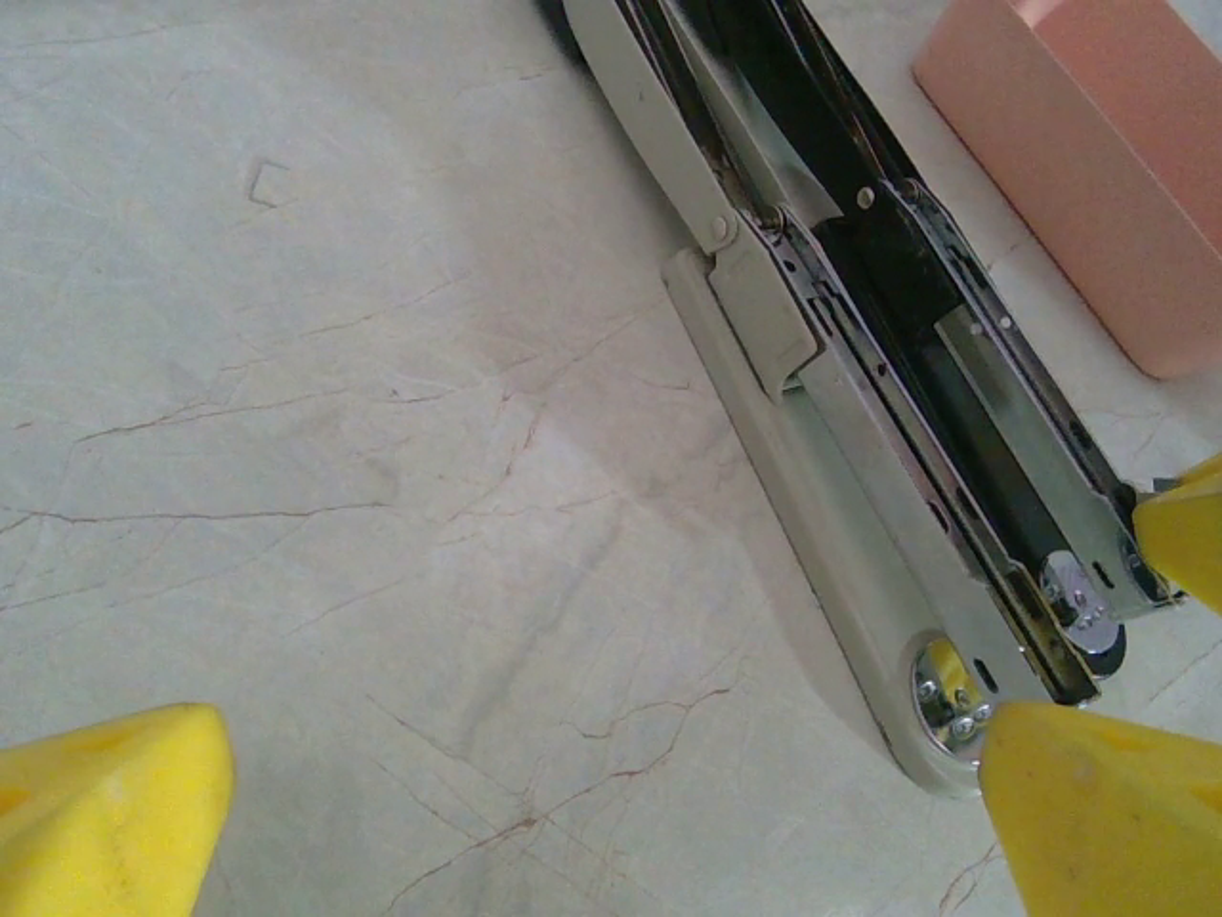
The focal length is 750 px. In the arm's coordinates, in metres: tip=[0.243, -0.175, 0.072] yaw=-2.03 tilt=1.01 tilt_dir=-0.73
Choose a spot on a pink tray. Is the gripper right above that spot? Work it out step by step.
Pink tray: pixel (1083, 104)
Where the gripper would land: (490, 786)
Error right in the image ≈ 0.181 m
Error up in the image ≈ 0.216 m
Image right, in the arm's axes = (cos(yaw), sin(yaw)) = (cos(-2.03), sin(-2.03)) = (-0.443, -0.896)
Image up, in the arm's axes = (-sin(yaw), cos(yaw)) = (0.896, -0.443)
Move = error right · image right + error up · image up = 0.181 · (-0.443, -0.896) + 0.216 · (0.896, -0.443) = (0.113, -0.258) m
Target = tip + move = (0.243, -0.175) + (0.113, -0.258) = (0.356, -0.433) m
Distance to move = √(0.113² + (-0.258)²) = 0.282 m
Lined up (within 0.02 m)? 0.282 ≥ 0.02, so no
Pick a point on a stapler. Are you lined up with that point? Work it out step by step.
Stapler: pixel (951, 507)
Where the gripper would land: (490, 786)
Error right in the image ≈ 0.098 m
Error up in the image ≈ 0.059 m
Image right, in the arm's axes = (cos(yaw), sin(yaw)) = (cos(-2.03), sin(-2.03)) = (-0.443, -0.896)
Image up, in the arm's axes = (-sin(yaw), cos(yaw)) = (0.896, -0.443)
Move = error right · image right + error up · image up = 0.098 · (-0.443, -0.896) + 0.059 · (0.896, -0.443) = (0.009, -0.114) m
Target = tip + move = (0.243, -0.175) + (0.009, -0.114) = (0.252, -0.289) m
Distance to move = √(0.009² + (-0.114)²) = 0.114 m
Lined up (within 0.02 m)? 0.114 ≥ 0.02, so no
